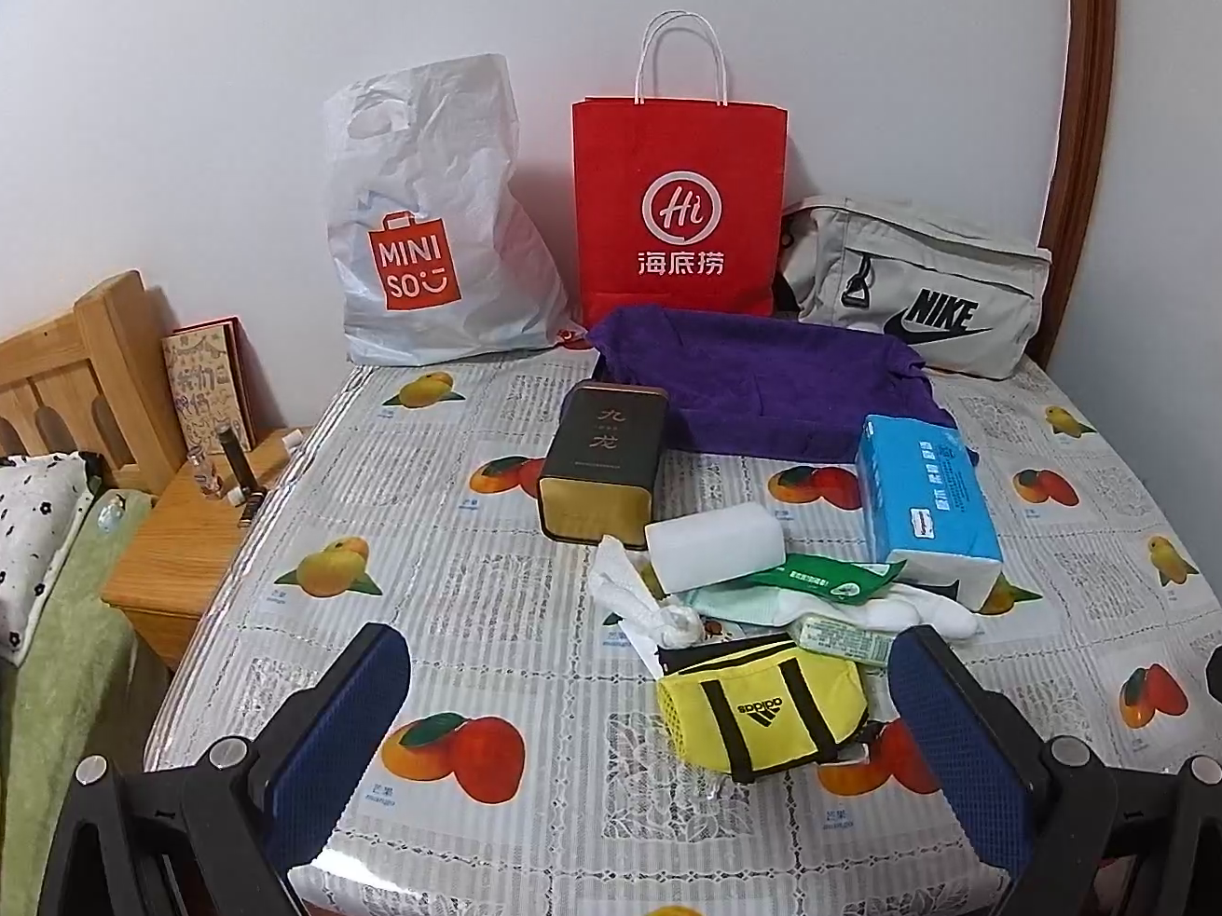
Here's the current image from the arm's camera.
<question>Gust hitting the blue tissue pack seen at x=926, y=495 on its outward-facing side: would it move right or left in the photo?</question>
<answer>left</answer>
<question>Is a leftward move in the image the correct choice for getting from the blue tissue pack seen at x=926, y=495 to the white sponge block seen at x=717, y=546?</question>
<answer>yes</answer>
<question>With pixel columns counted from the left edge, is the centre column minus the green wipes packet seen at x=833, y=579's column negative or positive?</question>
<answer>negative</answer>
